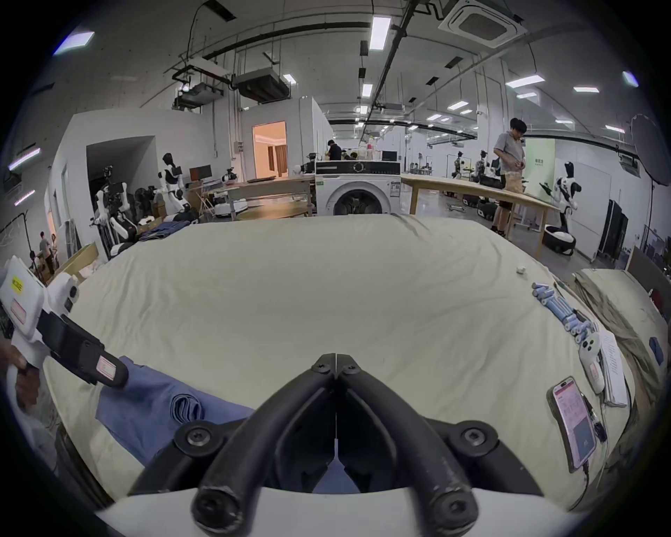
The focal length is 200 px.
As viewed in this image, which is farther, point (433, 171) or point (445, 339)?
point (433, 171)

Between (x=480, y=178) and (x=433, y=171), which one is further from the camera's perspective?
(x=433, y=171)

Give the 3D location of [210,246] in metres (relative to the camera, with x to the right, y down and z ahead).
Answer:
(-0.469, -0.084, 0.652)

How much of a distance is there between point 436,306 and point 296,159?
20.721 ft

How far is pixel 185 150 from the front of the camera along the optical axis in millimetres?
3621

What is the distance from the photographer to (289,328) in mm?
307

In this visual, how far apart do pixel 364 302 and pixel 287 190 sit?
4.445 feet

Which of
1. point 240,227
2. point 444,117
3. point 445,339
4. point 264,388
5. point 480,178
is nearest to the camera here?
point 264,388

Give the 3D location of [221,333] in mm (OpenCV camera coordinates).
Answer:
(-193, 110, 291)

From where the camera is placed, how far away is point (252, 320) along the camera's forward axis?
32.3 centimetres

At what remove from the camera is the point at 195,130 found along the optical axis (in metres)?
3.76

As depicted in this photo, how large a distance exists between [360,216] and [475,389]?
2.734ft

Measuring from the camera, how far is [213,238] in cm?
73.1

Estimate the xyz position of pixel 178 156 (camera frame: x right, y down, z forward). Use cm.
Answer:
(-398.9, -284.9, 346.3)

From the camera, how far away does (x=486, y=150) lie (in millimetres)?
4078

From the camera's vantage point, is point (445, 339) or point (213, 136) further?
point (213, 136)

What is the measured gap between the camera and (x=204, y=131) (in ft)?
13.39

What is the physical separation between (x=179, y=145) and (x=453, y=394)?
621.5 centimetres

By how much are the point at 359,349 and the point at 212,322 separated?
264mm

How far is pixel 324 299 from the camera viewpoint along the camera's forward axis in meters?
0.37

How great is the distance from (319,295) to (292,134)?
6351mm

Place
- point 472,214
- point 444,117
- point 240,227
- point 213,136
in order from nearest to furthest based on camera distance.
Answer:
point 240,227
point 472,214
point 213,136
point 444,117

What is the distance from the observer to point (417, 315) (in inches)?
12.66
